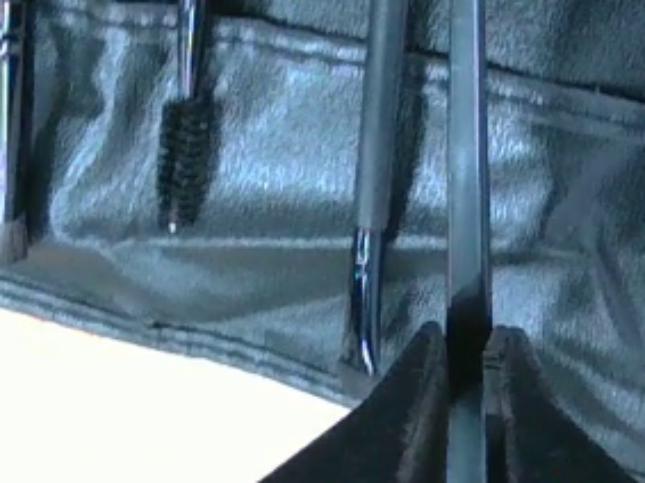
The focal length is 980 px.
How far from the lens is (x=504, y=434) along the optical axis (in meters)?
0.10

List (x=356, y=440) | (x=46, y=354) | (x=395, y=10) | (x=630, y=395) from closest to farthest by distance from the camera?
(x=356, y=440) → (x=395, y=10) → (x=630, y=395) → (x=46, y=354)

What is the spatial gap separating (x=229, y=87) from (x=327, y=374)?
64 mm

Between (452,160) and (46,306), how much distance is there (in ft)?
0.38

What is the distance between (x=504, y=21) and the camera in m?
0.16

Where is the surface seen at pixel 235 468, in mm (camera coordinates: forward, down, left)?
(232, 51, 18)

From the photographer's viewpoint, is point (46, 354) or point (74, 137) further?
point (46, 354)

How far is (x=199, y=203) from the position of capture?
195 mm

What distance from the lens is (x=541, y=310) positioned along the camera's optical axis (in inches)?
7.17

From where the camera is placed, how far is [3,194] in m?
0.20

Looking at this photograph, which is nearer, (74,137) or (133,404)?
(74,137)

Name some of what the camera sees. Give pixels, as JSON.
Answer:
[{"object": "thin black comb", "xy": [466, 23]}]

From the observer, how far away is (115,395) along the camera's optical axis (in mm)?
231

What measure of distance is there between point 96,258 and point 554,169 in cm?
9.7

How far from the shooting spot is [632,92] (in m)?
0.16

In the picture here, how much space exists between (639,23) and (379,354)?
0.08 meters

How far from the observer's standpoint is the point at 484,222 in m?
0.14

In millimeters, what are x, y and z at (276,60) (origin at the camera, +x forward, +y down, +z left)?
(176, -32, 7)
